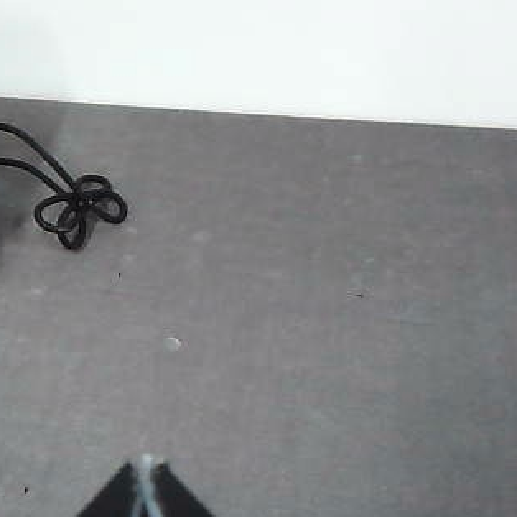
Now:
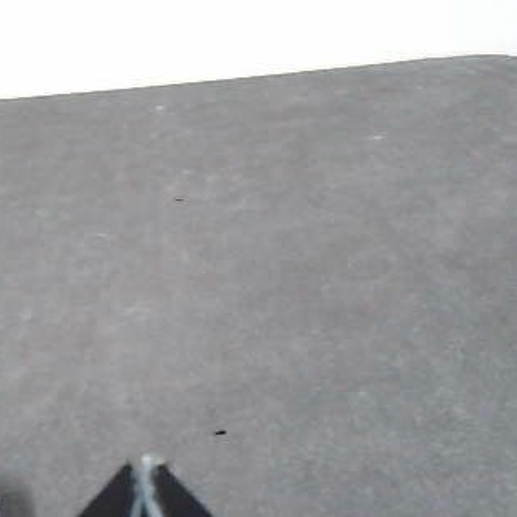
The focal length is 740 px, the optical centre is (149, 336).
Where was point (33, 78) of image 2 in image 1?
[253, 98]
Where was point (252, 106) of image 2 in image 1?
[438, 174]
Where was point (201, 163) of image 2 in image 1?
[384, 251]
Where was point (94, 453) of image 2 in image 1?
out of view
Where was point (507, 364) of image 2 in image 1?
out of view
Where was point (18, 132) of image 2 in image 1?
[237, 169]
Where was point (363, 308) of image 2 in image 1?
[475, 455]
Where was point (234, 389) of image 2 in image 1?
[377, 508]
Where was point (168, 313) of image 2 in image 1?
[341, 425]
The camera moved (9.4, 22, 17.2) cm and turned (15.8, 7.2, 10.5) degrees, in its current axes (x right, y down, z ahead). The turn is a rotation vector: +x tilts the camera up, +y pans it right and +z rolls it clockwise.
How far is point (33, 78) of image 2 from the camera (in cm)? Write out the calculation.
Match in image 1: (253, 98)
Lens distortion: small
Corrected for the turn = (253, 98) rotated by (-15.8, -7.2, -10.5) degrees = (132, 304)
Shift in y = 304 − 78 = 226 px
Pixels from centre = 304 − 336 = -32 px
Depth = (focal length × move down − pixels from centre × move ahead) ÷ shift = (740 × 22 − (-32) × 17.2) ÷ 226 = (16280 − (-550.4)) ÷ 226 = 16830.4 ÷ 226 = 74.5 cm
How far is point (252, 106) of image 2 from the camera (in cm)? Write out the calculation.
Match in image 1: (438, 174)
Lens distortion: small
Corrected for the turn = (438, 174) rotated by (-15.8, -7.2, -10.5) degrees = (315, 344)
Shift in y = 344 − 106 = 238 px
Pixels from centre = 344 − 336 = 8 px
Depth = (focal length × move down − pixels from centre × move ahead) ÷ shift = (740 × 22 − 8 × 17.2) ÷ 238 = (16280 − 137.6) ÷ 238 = 16142.4 ÷ 238 = 67.8 cm
